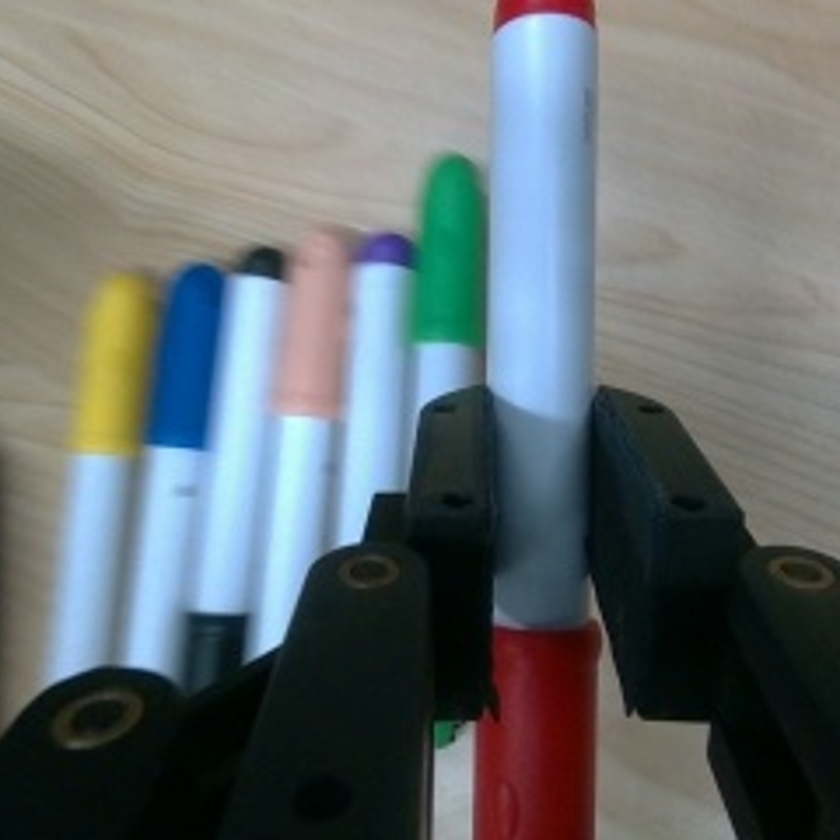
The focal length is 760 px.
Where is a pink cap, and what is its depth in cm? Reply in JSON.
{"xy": [313, 341], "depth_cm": 18.1}
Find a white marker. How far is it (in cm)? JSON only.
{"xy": [376, 446], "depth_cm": 17.6}
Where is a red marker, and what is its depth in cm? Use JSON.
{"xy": [533, 743], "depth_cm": 9.6}
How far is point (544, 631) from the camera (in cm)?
9.7
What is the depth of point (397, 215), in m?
0.196
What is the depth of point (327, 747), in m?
0.052
